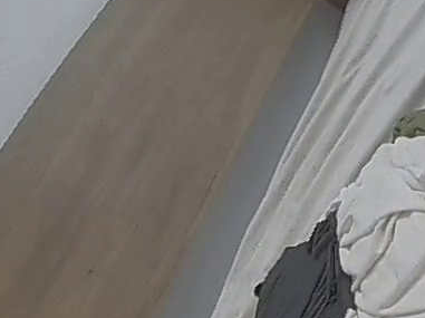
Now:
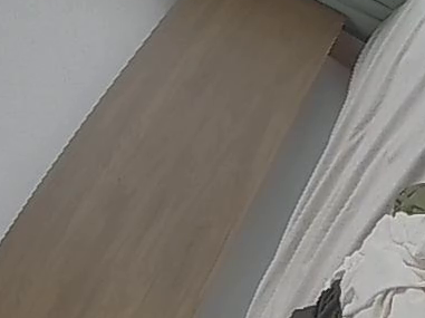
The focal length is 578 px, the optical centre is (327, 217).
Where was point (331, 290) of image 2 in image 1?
[327, 222]
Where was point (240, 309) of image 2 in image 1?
[228, 253]
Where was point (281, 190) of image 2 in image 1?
[271, 131]
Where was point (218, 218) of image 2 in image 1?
[205, 159]
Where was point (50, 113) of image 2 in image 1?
[30, 52]
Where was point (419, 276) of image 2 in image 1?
out of view
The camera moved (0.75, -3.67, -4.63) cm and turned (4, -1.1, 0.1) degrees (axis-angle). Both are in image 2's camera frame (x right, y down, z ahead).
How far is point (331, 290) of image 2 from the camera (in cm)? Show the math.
In image 1: (327, 222)
Lens distortion: small
Without the rotation = (327, 222) rotated by (-4, 1.1, -0.1) degrees = (338, 262)
Parallax in y = 262 - 290 = -28 px
Pixels from centre = 262 - 217 = 45 px
Depth = (focal length · move down - pixels from centre · move ahead) / parallax = (578 · (-3.67) - 45 · (-4.63)) / (-28) = (-2121.26 - (-208.35)) / (-28) = -1912.91 / (-28) = 68.3 cm
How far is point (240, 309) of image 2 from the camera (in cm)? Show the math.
In image 1: (228, 253)
Lens distortion: small
Without the rotation = (228, 253) rotated by (-4, 1.1, -0.1) degrees = (239, 294)
Parallax in y = 294 - 309 = -15 px
Pixels from centre = 294 - 217 = 77 px
Depth = (focal length · move down - pixels from centre · move ahead) / parallax = (578 · (-3.67) - 77 · (-4.63)) / (-15) = (-2121.26 - (-356.51)) / (-15) = -1764.75 / (-15) = 117.7 cm
